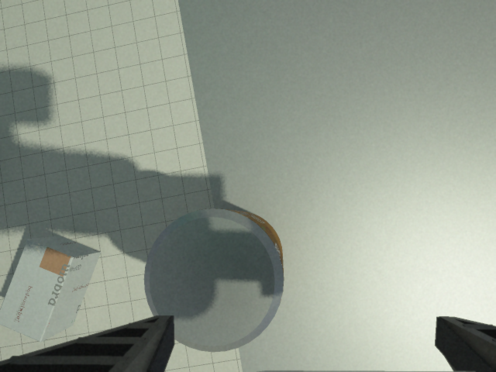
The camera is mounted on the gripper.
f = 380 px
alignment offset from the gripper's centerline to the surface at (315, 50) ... Right 0.034 m, then up 0.127 m
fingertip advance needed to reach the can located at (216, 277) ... 0.056 m
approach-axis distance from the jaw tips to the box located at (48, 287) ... 0.140 m
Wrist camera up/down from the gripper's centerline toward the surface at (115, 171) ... Up
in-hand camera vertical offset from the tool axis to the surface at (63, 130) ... Up 0.065 m
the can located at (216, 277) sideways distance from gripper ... Left 0.032 m
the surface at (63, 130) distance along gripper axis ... 0.206 m
